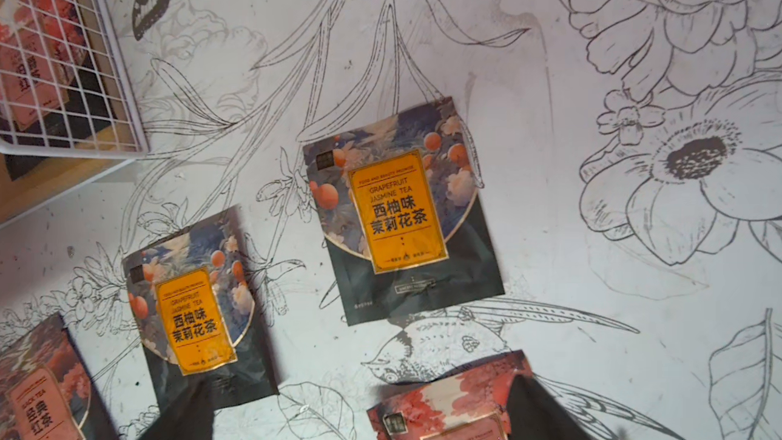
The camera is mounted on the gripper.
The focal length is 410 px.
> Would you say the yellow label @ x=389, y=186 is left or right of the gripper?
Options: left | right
right
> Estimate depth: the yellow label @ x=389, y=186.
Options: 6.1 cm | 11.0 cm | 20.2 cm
20.2 cm
